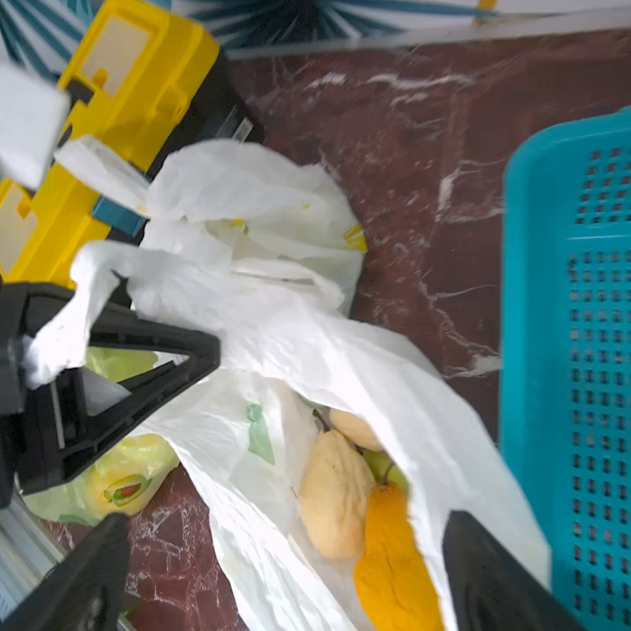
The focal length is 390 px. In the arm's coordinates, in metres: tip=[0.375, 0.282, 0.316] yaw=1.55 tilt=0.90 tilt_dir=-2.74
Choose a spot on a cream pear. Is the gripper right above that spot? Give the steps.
Cream pear: pixel (334, 502)
Where the gripper would land: (438, 476)
Offset right in the picture ≈ -0.050 m
Offset up in the picture ≈ -0.011 m
Picture right, in the arm's axes = (cos(yaw), sin(yaw)) = (cos(1.55), sin(1.55)) = (0.021, 1.000)
Picture up, in the arm's axes = (-sin(yaw), cos(yaw)) = (-1.000, 0.021)
Move = offset right × picture right + offset up × picture up = -0.050 × (0.021, 1.000) + (-0.011) × (-1.000, 0.021) = (0.010, -0.050) m
Goal = tip + move = (0.375, 0.282) + (0.010, -0.050) = (0.385, 0.232) m
Length of the move = √(0.010² + (-0.050)²) = 0.051 m
Lined up (within 0.02 m)? 0.051 ≥ 0.02, so no
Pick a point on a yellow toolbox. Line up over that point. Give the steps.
Yellow toolbox: pixel (122, 115)
Where the gripper would land: (438, 476)
Offset right in the picture ≈ -0.239 m
Offset up in the picture ≈ 0.309 m
Picture right, in the arm's axes = (cos(yaw), sin(yaw)) = (cos(1.55), sin(1.55)) = (0.021, 1.000)
Picture up, in the arm's axes = (-sin(yaw), cos(yaw)) = (-1.000, 0.021)
Move = offset right × picture right + offset up × picture up = -0.239 × (0.021, 1.000) + 0.309 × (-1.000, 0.021) = (-0.314, -0.233) m
Goal = tip + move = (0.375, 0.282) + (-0.314, -0.233) = (0.061, 0.049) m
Length of the move = √((-0.314)² + (-0.233)²) = 0.391 m
Lined up to begin with (within 0.02 m)? 0.391 ≥ 0.02, so no
